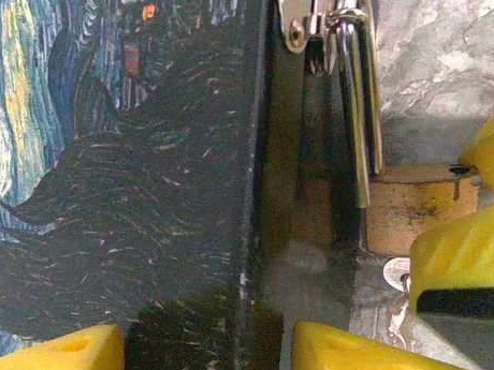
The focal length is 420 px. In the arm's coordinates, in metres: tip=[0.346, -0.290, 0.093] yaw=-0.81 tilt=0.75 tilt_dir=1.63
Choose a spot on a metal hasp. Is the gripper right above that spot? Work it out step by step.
Metal hasp: pixel (327, 19)
Spot straight below the gripper: (205, 347)
Error right in the image: about 0.024 m
Error up in the image: about 0.069 m
Image right, in the arm's axes = (cos(yaw), sin(yaw)) = (cos(-0.81), sin(-0.81)) = (0.689, -0.724)
Image up, in the arm's axes = (-sin(yaw), cos(yaw)) = (0.724, 0.689)
Move = error right * image right + error up * image up = 0.024 * (0.689, -0.724) + 0.069 * (0.724, 0.689) = (0.066, 0.030) m
Target = tip + move = (0.346, -0.290) + (0.066, 0.030) = (0.412, -0.260) m
Length of the move = sqrt(0.066^2 + 0.030^2) = 0.072 m
Lined up (within 0.02 m)? 0.072 >= 0.02, so no
